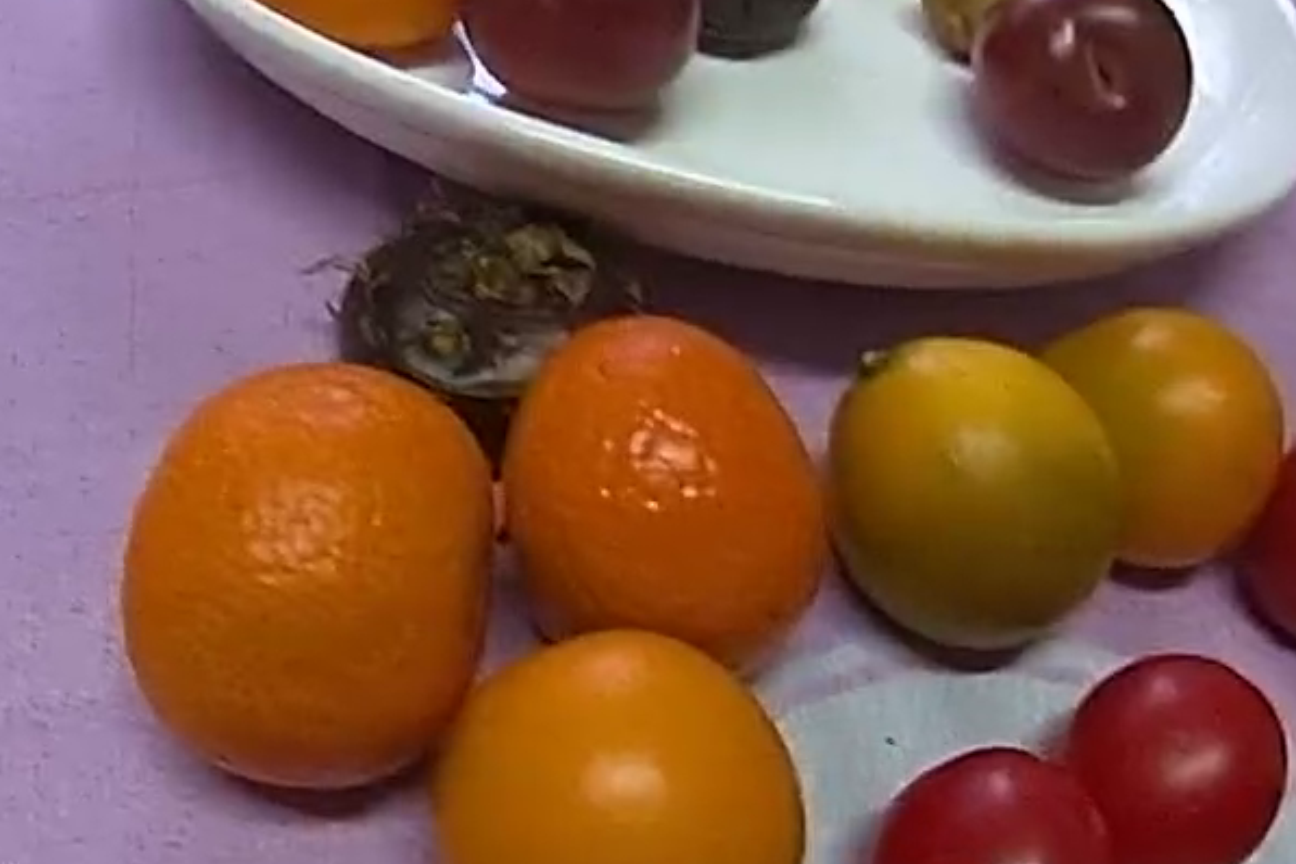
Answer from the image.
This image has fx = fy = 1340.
Q1. In the photo, does the small round orange citrus fruit seen at <309, 556> lie right or left of the white oval plate seen at <839, 155>?
A1. left

Q2. With the gripper camera view in mind, would the small round orange citrus fruit seen at <309, 556> be wider than 2 centimeters?
A2. yes

Q3. Does the small round orange citrus fruit seen at <309, 556> lie closer to the camera than the white oval plate seen at <839, 155>, or farther from it?
A3. closer

